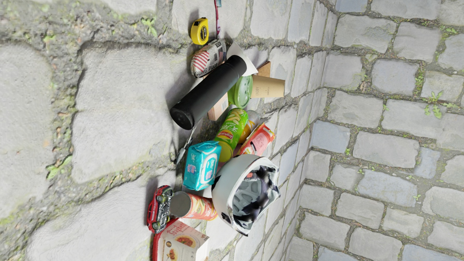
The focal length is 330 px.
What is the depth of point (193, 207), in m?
0.93
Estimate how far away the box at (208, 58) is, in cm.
86.7
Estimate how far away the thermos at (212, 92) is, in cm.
85.1
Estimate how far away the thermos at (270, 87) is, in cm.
118.9
